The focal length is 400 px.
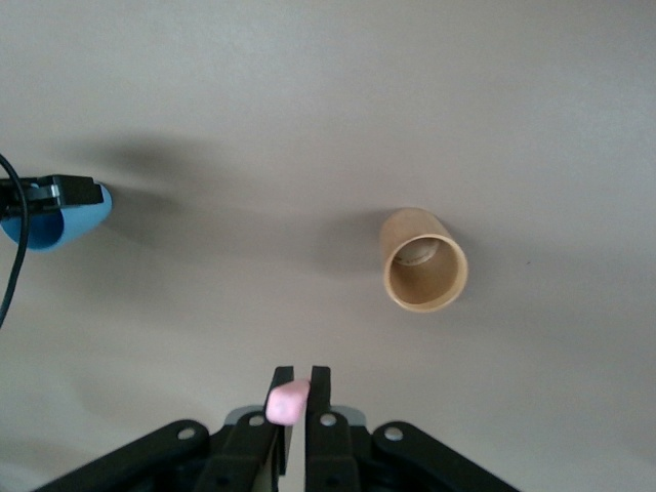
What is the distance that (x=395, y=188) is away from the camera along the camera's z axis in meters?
0.486

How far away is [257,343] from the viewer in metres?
0.573

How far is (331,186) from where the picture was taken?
0.492 metres

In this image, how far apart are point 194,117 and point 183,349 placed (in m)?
0.331

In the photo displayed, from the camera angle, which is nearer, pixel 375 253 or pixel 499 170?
pixel 499 170

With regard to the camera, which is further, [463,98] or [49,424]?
[49,424]

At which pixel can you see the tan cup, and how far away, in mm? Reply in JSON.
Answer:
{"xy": [422, 259], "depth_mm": 484}

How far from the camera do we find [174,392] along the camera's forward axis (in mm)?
614

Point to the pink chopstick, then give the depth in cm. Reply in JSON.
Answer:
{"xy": [288, 401], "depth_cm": 12.7}

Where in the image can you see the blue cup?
[55, 218]

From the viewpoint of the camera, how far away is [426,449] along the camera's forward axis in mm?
103

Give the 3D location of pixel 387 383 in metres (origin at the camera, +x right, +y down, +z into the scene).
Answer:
(0.083, 0.198, 0.575)

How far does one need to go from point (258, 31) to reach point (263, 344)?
40.5 cm

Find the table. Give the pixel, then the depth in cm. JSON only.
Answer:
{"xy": [328, 101], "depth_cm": 46.1}

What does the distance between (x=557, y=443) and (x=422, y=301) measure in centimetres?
39.0

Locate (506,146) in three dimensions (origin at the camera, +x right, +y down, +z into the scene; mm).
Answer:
(205, -118, 459)

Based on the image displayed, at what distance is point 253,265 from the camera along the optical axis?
1.756 ft

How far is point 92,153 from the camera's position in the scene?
0.504 metres

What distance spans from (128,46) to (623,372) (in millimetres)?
758

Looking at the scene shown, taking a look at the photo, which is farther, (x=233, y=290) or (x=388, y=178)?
(x=233, y=290)

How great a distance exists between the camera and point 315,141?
477 mm
